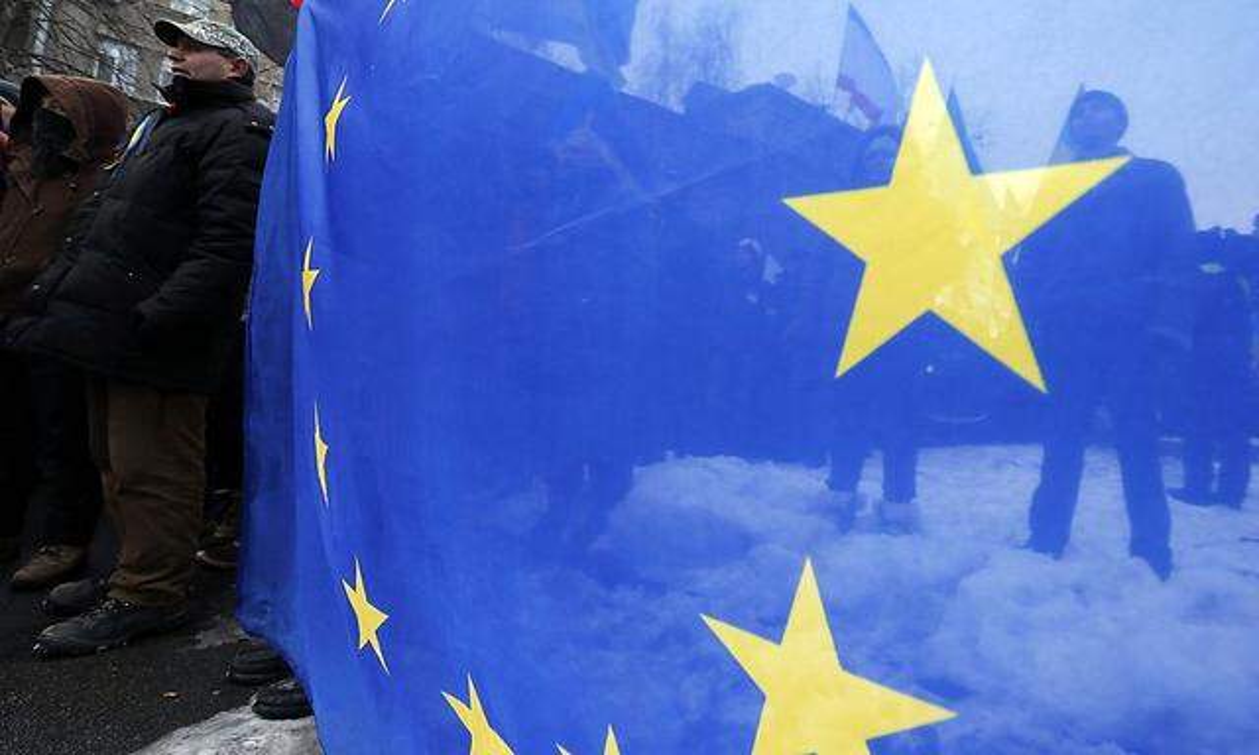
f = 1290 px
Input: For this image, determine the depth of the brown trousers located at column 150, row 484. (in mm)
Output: 2870
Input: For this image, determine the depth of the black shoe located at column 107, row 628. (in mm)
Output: 2892
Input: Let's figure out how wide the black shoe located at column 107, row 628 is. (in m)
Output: 0.104
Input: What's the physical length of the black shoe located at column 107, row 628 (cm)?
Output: 35.4
